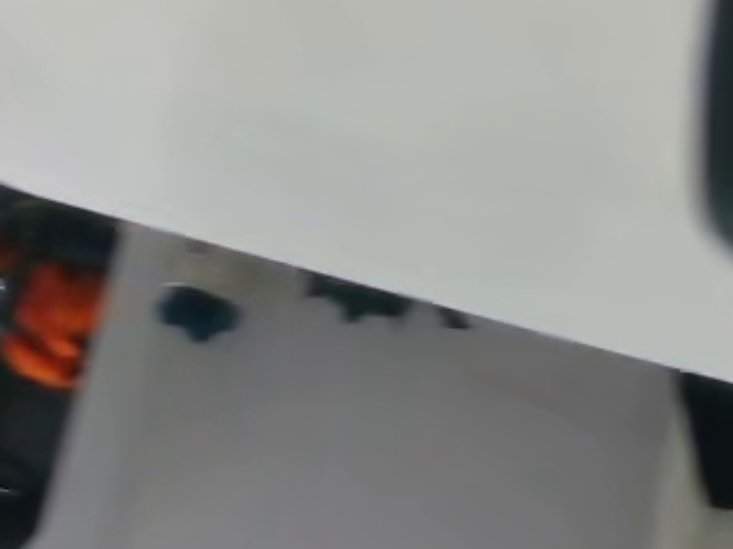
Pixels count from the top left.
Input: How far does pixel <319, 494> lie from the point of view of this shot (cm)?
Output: Its depth is about 149.8 cm.
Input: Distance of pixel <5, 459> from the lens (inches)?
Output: About 107.4 in from the camera.
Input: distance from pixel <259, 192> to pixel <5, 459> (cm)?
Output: It's about 233.9 cm.
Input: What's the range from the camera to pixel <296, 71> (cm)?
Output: It's about 38.0 cm away.
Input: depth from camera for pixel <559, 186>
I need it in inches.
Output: Roughly 16.4 in from the viewpoint.
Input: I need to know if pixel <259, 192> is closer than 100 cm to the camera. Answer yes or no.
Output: Yes.
